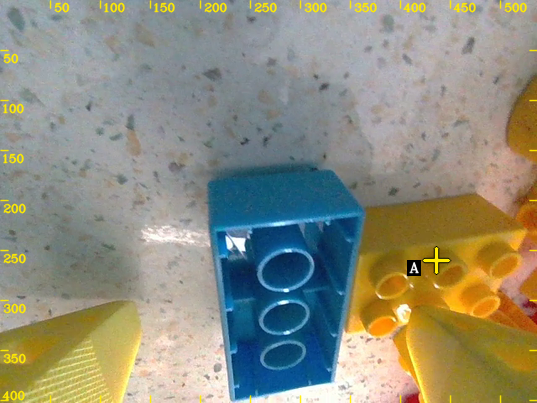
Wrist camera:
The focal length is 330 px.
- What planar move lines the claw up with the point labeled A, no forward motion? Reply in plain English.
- 1.7 in right and 0.8 in up, then it's aligned.
